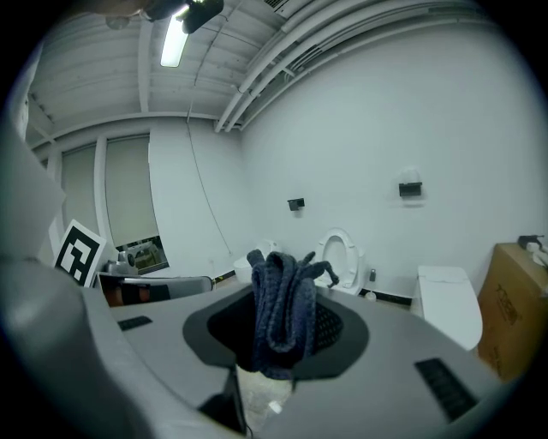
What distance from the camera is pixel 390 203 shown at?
848 mm

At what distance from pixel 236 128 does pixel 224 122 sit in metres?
0.40

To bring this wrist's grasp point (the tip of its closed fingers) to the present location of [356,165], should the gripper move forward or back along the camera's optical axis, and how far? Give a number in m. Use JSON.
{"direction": "forward", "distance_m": 0.879}

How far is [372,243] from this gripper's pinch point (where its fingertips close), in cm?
127.2

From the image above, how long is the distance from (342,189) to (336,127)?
0.61 m

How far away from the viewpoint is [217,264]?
1955mm

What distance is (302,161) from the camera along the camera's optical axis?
1.39 metres

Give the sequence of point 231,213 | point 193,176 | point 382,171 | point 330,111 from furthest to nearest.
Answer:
point 231,213, point 193,176, point 330,111, point 382,171

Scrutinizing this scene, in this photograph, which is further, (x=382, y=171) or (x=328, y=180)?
(x=328, y=180)

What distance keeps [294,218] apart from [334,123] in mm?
1154

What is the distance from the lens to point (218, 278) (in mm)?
1912

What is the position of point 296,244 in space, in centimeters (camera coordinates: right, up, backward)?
(28.0, -32.6, -173.1)

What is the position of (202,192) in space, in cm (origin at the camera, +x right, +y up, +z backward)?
(-115.4, 44.4, -184.1)

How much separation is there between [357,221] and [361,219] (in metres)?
0.04

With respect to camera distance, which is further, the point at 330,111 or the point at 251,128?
the point at 251,128

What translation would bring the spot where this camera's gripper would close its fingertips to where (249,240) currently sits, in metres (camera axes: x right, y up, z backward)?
(-0.480, -0.307, -2.216)

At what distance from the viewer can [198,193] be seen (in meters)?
1.80

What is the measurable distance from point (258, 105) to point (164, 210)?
6.816ft

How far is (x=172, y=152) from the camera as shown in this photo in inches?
59.64

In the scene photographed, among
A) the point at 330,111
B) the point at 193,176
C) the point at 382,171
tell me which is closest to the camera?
the point at 382,171

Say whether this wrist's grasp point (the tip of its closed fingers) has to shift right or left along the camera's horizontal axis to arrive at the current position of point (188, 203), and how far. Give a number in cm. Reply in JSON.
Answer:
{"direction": "left", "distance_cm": 130.0}

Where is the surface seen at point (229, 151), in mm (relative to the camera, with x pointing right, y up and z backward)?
(-839, 1261, -2107)

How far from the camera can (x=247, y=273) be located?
146.6cm

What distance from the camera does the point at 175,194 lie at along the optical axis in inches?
62.62

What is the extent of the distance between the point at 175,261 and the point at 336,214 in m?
2.20

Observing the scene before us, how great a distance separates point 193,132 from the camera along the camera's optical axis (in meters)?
1.69

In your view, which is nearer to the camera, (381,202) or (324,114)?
(381,202)
